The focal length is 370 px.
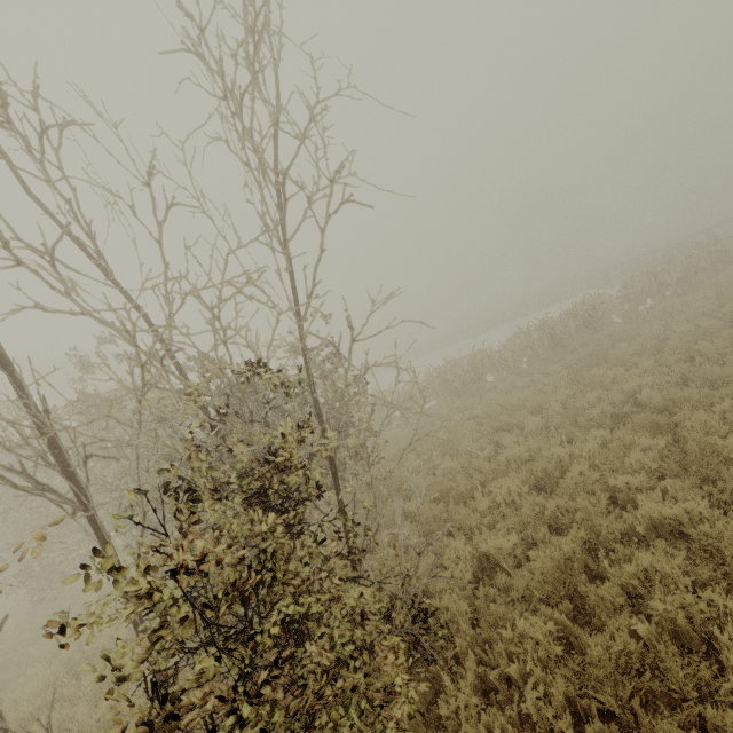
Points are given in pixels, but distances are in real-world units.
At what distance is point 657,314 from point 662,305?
1612 mm

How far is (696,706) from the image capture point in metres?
3.29

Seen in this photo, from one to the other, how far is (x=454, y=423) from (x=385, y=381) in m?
27.9

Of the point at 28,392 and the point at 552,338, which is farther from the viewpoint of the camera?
the point at 552,338

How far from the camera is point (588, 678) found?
11.5ft

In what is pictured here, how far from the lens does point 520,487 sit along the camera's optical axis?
7234 mm

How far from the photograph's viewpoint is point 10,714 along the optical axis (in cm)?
655

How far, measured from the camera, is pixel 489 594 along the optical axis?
536cm

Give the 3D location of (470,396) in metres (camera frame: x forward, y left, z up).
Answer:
(16.05, -4.54, -1.33)

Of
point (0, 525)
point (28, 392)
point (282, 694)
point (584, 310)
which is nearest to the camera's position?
point (282, 694)

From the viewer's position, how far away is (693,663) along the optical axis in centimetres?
355

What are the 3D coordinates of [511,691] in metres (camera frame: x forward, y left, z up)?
(4.03, -1.59, -3.57)

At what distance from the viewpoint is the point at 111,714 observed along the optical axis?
5.06ft

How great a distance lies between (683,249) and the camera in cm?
2473

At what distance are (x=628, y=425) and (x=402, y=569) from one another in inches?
215

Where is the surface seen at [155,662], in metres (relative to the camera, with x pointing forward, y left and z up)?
(2.27, 1.31, -1.83)

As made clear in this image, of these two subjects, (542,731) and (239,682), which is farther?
(542,731)

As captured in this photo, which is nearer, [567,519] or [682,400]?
[567,519]

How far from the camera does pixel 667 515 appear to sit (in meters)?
4.89

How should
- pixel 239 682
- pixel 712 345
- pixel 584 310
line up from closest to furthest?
pixel 239 682 < pixel 712 345 < pixel 584 310

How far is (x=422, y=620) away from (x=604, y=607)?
7.15ft
